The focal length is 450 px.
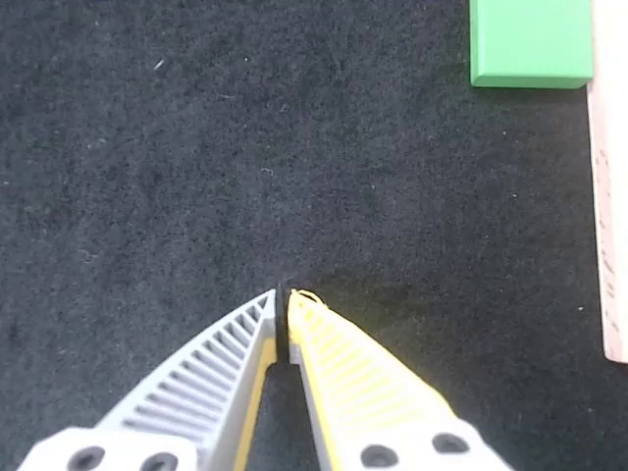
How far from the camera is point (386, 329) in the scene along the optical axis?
135 mm

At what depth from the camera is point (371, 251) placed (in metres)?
0.14

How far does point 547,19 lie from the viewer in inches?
5.41

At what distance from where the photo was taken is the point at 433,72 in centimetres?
14.3

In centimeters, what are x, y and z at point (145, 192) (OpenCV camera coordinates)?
(-5.0, -1.2, 14.2)

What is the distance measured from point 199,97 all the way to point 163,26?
0.03 meters

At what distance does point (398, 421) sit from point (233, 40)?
0.406ft

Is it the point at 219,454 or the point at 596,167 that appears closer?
the point at 219,454

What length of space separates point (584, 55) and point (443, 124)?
0.153 feet

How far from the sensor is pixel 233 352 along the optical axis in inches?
4.17

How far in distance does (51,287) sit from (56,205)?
2.6 centimetres

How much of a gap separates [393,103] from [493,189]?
0.04m

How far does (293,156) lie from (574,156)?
88mm

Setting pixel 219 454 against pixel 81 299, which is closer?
pixel 219 454

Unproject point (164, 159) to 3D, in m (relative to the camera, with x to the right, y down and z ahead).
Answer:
(-0.045, -0.023, 0.143)

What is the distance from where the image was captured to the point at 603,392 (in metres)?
0.13

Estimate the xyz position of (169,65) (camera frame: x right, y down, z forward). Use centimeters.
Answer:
(-4.4, -5.4, 14.7)

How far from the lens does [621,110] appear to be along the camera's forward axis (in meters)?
0.13

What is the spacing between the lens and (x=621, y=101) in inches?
5.30

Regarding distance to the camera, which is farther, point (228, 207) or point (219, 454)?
point (228, 207)

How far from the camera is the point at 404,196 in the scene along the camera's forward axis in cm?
13.9
